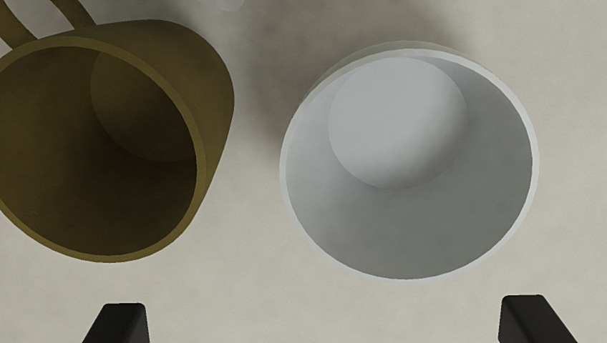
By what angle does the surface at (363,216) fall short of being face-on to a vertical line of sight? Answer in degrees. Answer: Approx. 74 deg
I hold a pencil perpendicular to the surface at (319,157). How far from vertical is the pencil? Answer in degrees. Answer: Approx. 69 deg
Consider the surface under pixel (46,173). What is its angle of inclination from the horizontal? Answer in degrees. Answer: Approx. 86 deg
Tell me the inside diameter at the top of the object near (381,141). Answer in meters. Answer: Approx. 0.10 meters
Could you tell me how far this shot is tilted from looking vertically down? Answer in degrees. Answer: Approx. 24 deg
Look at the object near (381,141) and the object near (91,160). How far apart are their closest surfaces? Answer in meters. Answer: Approx. 0.03 meters
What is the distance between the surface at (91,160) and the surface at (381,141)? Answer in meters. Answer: Approx. 0.15 meters
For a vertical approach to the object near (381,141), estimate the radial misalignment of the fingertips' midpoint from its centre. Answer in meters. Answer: Approx. 0.03 meters
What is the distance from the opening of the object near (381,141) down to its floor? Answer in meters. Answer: Approx. 0.07 meters
